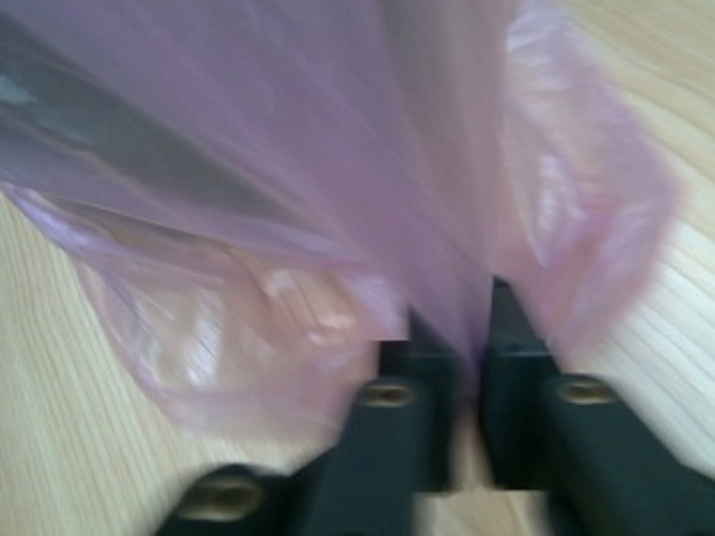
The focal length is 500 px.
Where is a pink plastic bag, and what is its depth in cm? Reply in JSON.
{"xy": [290, 162], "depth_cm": 16.8}
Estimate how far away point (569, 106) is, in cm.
17.5
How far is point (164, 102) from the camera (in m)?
0.18
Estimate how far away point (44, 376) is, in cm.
15.9
